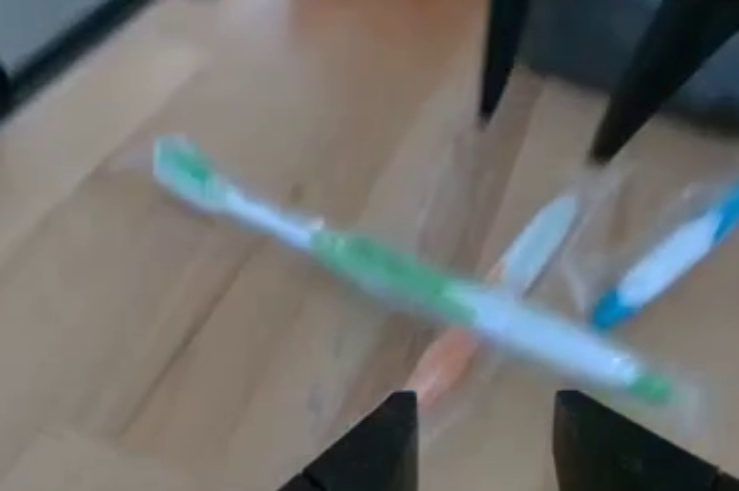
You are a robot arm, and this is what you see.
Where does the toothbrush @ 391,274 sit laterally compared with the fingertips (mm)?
Probably 21 millimetres to the left.
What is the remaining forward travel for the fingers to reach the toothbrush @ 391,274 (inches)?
3.9 inches in the pointing direction.
